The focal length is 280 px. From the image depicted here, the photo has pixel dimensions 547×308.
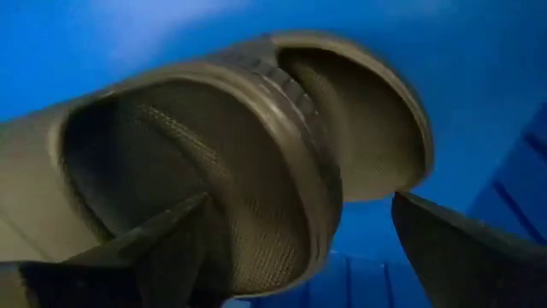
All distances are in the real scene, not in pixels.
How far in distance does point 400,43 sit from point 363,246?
164 millimetres

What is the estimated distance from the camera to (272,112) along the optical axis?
8.1 centimetres

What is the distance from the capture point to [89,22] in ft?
0.531

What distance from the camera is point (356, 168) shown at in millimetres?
169

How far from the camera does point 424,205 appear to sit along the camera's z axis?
89 millimetres

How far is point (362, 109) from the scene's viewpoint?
0.145m

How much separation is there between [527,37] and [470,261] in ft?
0.406

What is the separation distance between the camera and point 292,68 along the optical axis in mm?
137

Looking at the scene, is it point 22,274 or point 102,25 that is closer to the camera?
point 22,274

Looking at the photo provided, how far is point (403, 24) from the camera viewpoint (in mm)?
136

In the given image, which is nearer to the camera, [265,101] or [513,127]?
[265,101]

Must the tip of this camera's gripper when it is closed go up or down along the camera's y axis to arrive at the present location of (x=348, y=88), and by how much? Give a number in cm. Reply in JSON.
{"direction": "up", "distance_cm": 5.2}

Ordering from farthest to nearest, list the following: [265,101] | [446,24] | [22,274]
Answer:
[446,24], [265,101], [22,274]

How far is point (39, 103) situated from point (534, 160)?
1.032 ft

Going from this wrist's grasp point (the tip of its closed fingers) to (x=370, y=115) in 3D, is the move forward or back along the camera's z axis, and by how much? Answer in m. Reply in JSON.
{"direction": "forward", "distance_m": 0.037}

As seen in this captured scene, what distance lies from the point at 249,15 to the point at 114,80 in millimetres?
102

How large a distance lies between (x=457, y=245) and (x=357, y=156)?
0.094 m

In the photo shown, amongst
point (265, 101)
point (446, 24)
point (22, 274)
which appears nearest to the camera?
point (22, 274)

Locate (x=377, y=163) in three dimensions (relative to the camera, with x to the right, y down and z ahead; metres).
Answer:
(0.058, 0.006, 0.163)

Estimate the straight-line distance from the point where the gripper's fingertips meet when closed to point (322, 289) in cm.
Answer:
14.6

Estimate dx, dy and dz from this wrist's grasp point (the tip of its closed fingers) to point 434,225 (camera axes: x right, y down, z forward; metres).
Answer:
(0.035, 0.002, -0.028)

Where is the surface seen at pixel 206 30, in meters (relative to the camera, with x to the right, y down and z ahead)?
(-0.040, -0.069, 0.153)

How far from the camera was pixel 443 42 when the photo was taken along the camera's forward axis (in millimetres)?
137

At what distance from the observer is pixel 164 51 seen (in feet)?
0.539

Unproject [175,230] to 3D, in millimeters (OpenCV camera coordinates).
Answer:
(-28, 21, 75)

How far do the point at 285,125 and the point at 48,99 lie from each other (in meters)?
0.205

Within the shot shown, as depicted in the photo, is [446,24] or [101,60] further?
[101,60]
